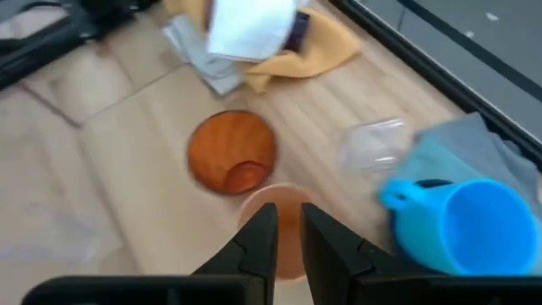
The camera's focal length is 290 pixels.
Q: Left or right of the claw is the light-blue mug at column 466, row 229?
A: right
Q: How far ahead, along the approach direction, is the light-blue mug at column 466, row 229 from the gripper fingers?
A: 17.2 cm
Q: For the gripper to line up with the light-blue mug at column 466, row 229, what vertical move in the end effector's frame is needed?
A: down 12.0 cm
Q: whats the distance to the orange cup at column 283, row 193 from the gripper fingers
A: 14.8 cm
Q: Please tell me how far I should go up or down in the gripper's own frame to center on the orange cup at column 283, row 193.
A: down 5.9 cm
